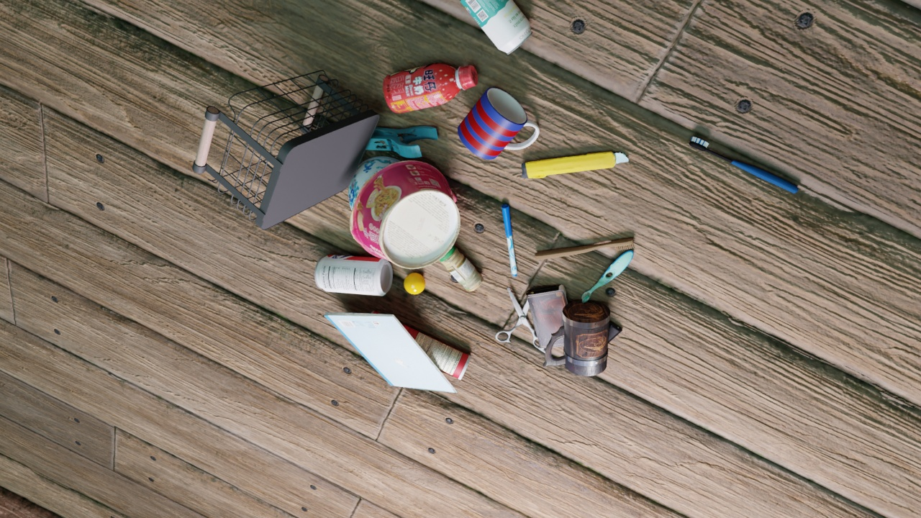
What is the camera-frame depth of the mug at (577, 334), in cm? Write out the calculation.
Edges: (597, 301), (570, 372)
Physical size parallel to the image plane ≈ 13.1 cm
Size in the image = sqrt((597 - 570)^2 + (372 - 301)^2) = 76 px
Focal length ≈ 660 px
Depth = focal length * physical size / size in the image = 660 * 13.1 / 76 = 113.8 cm
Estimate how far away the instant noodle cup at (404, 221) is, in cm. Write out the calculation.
Edges: (350, 218), (460, 218)
Physical size parallel to the image plane ≈ 17.6 cm
Size in the image = 460 - 350 = 110 px
Depth = focal length * physical size / size in the image = 660 * 17.6 / 110 = 105.6 cm
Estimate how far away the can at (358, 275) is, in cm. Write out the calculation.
Edges: (314, 272), (393, 277)
Physical size parallel to the image plane ≈ 14.7 cm
Size in the image = sqrt((393 - 314)^2 + (277 - 272)^2) = 79 px
Depth = focal length * physical size / size in the image = 660 * 14.7 / 79 = 122.8 cm
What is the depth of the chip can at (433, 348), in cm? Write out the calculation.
Edges: (403, 325), (469, 356)
Physical size parallel to the image plane ≈ 14.4 cm
Size in the image = sqrt((469 - 403)^2 + (356 - 325)^2) = 73 px
Depth = focal length * physical size / size in the image = 660 * 14.4 / 73 = 130.2 cm
